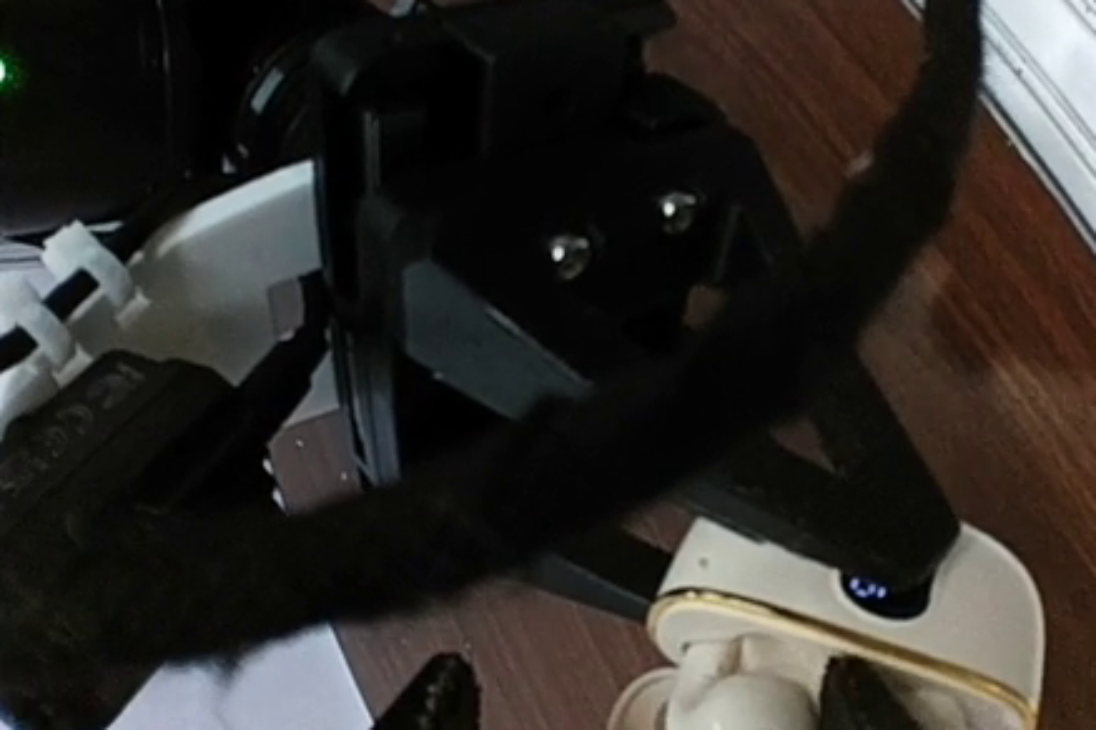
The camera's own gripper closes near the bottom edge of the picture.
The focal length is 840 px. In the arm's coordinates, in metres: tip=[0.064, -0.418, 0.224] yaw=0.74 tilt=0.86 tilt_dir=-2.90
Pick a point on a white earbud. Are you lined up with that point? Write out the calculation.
White earbud: pixel (748, 726)
Spot straight below the gripper: (688, 678)
Error right in the image: about 0.009 m
Error up in the image: about -0.003 m
Image right, in the arm's axes = (cos(yaw), sin(yaw)) = (cos(0.74), sin(0.74)) = (0.738, 0.674)
Image up, in the arm's axes = (-sin(yaw), cos(yaw)) = (-0.674, 0.738)
Move = error right * image right + error up * image up = 0.009 * (0.738, 0.674) + (-0.003) * (-0.674, 0.738) = (0.009, 0.004) m
New position = tip + move = (0.064, -0.418) + (0.009, 0.004) = (0.073, -0.414) m
Length of the move = sqrt(0.009^2 + 0.004^2) = 0.010 m
Lined up (within 0.02 m)? 0.010 < 0.02, so yes
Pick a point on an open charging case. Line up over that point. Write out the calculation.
Open charging case: pixel (944, 625)
Spot straight below the gripper: (688, 678)
Error right in the image: about 0.024 m
Error up in the image: about 0.007 m
Image right, in the arm's axes = (cos(yaw), sin(yaw)) = (cos(0.74), sin(0.74)) = (0.738, 0.674)
Image up, in the arm's axes = (-sin(yaw), cos(yaw)) = (-0.674, 0.738)
Move = error right * image right + error up * image up = 0.024 * (0.738, 0.674) + 0.007 * (-0.674, 0.738) = (0.013, 0.021) m
New position = tip + move = (0.064, -0.418) + (0.013, 0.021) = (0.077, -0.397) m
Length of the move = sqrt(0.013^2 + 0.021^2) = 0.025 m
Lined up before the move (within 0.02 m)? 0.025 >= 0.02, so no
